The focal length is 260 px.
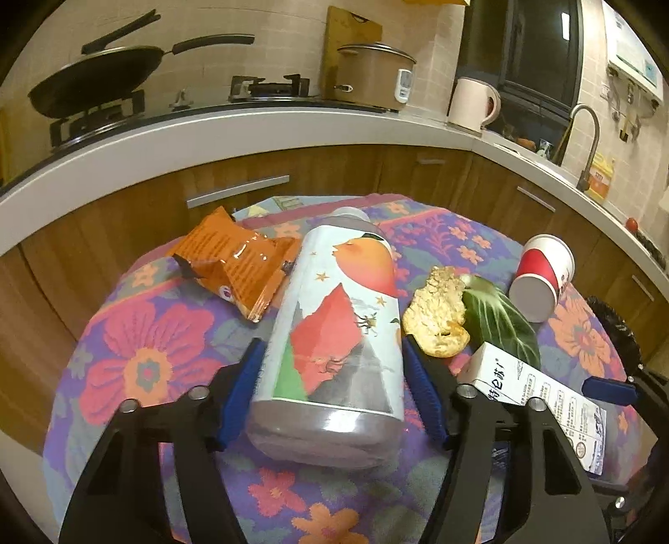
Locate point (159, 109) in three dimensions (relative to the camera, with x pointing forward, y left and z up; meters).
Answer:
(0.498, 0.512, 0.491)

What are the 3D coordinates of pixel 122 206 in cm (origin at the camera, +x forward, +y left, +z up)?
(19.6, 22.6, 7.5)

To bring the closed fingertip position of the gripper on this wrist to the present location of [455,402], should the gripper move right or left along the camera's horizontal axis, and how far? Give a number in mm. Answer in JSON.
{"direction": "right", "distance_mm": 40}

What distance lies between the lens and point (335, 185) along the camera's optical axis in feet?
1.357

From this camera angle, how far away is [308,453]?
0.078m

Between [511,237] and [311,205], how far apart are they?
0.723m

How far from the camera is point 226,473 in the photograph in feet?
0.311

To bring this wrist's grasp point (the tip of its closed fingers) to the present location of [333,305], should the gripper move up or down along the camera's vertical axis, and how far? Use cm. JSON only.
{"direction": "up", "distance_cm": 2.3}

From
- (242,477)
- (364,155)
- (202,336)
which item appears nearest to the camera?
(242,477)

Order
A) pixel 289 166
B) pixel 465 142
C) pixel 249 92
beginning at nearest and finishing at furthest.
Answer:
pixel 289 166 → pixel 249 92 → pixel 465 142

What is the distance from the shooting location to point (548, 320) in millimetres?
200

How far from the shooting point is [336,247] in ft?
0.455

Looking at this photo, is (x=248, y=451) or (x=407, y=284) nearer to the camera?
(x=248, y=451)

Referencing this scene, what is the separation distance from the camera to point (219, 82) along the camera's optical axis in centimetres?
57.4

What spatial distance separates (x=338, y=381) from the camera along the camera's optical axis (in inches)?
3.23

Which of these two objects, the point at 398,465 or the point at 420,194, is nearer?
the point at 398,465

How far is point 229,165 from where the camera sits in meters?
0.267

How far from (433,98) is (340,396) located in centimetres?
137.3

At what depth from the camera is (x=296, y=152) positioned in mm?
321

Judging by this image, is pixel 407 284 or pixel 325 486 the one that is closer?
pixel 325 486

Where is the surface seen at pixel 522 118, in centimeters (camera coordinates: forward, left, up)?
(85.8, -95.8, 80.8)

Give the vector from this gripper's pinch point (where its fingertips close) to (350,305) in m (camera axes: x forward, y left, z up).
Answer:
(-0.022, -0.007, 0.023)

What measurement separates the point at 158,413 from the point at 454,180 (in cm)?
90.5

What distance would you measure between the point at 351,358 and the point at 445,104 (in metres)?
1.472

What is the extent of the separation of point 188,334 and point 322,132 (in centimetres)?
30.2

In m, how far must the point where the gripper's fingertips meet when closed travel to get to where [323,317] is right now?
0.034

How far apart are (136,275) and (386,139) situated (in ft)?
1.416
